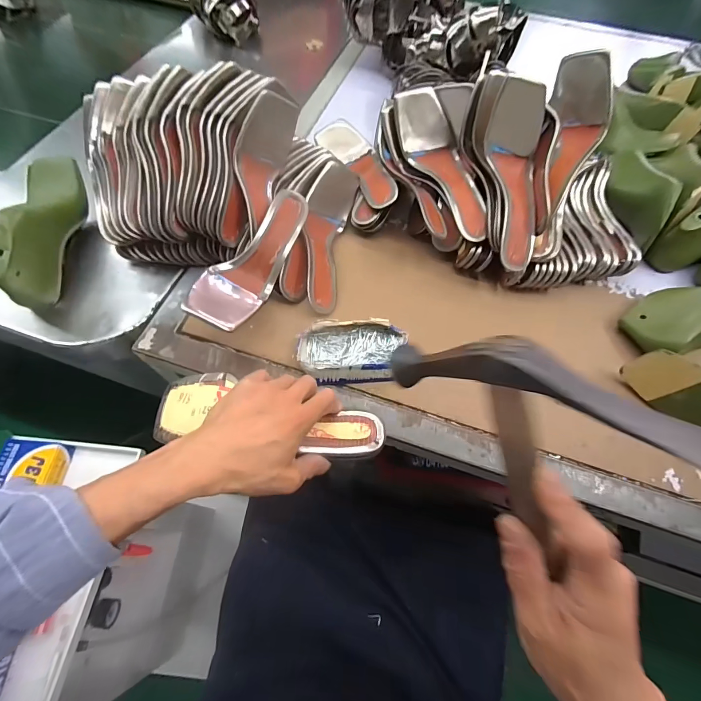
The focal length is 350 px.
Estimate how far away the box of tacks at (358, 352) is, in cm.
44.8
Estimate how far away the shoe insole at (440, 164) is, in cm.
50.5
